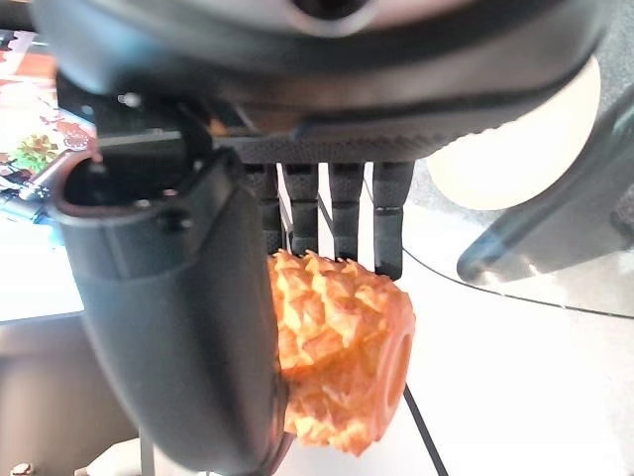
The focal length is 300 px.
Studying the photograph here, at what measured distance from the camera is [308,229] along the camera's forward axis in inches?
6.82

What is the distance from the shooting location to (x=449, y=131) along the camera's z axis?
6.8 centimetres

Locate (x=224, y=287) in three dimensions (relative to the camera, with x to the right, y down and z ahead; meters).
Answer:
(-0.019, 0.008, 0.060)

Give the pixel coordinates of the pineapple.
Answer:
[337,357]

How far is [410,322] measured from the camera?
0.466 ft

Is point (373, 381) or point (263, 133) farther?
point (373, 381)

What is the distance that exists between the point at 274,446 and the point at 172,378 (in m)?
0.047

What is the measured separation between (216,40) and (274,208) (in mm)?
105

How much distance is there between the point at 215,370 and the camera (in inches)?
2.56

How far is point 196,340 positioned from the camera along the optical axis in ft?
0.202

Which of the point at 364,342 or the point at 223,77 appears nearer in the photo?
the point at 223,77

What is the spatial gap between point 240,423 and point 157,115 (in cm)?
7.0

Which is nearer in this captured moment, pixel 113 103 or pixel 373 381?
pixel 113 103

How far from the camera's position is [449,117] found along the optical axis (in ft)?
0.206

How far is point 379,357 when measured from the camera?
0.122 metres

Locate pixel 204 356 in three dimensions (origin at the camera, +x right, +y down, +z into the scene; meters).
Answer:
(-0.024, 0.023, 0.063)

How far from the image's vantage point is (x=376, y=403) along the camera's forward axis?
122mm

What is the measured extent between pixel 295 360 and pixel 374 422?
0.135 feet
